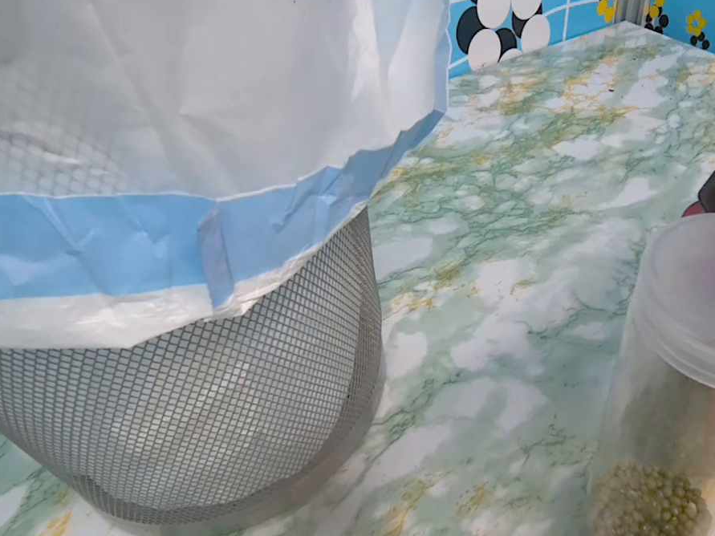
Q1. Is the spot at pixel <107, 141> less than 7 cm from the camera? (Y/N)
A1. N

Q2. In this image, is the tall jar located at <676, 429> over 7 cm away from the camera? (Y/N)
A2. Y

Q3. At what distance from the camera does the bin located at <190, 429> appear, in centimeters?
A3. 24.9 cm

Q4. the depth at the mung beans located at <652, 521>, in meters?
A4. 0.170 m

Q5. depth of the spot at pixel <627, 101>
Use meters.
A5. 0.597 m

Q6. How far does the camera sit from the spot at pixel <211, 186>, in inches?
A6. 6.7 in

